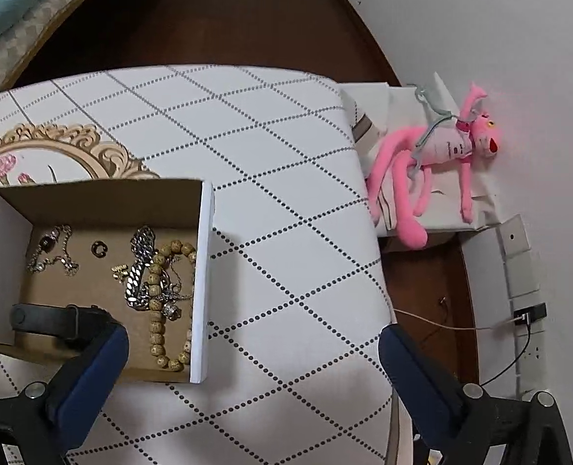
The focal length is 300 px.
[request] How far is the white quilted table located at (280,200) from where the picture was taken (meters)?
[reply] Roughly 0.261 meters.
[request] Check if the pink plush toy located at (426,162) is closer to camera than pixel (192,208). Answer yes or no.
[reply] No.
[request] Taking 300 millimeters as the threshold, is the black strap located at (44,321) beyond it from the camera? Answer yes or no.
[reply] No.
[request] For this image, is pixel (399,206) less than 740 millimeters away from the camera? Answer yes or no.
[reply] Yes.
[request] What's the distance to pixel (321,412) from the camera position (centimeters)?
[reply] Roughly 19.8 centimeters.
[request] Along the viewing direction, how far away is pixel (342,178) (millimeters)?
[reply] Roughly 281 millimeters.
